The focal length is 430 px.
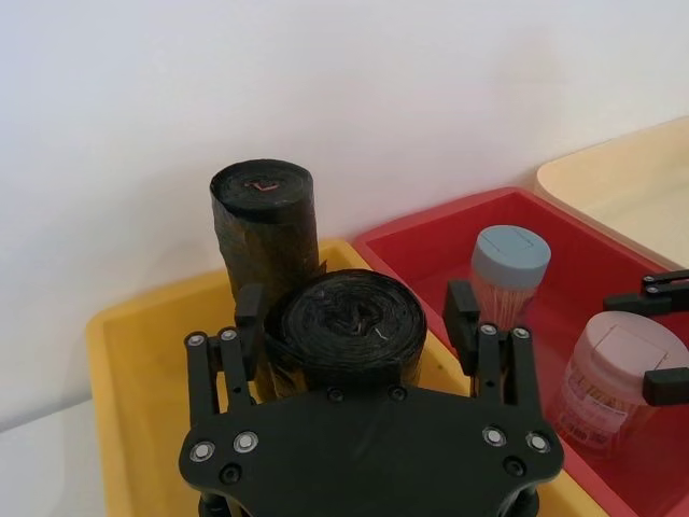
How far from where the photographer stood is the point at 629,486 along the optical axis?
0.790ft

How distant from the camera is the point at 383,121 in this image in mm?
301

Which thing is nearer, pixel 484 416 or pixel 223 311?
pixel 484 416

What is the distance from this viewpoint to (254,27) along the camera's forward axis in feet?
0.749

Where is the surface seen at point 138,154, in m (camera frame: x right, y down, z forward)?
(-0.115, -0.060, 0.234)

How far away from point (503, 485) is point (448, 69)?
28.7cm

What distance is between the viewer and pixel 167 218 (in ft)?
0.854

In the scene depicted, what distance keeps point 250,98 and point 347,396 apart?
0.646 feet

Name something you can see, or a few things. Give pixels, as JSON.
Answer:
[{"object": "garbage bag", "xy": [345, 323]}]

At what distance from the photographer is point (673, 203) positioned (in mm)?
507

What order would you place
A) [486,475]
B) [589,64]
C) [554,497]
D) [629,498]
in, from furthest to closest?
[589,64], [629,498], [554,497], [486,475]

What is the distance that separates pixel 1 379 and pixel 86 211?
125 millimetres

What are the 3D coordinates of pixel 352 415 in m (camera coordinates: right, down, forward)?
(0.002, 0.038, 0.106)

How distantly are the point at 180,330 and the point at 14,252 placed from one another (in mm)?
101

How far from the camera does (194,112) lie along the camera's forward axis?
0.236m

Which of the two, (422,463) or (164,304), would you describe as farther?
(164,304)

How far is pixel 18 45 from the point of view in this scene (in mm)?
188

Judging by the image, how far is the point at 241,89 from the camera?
242mm
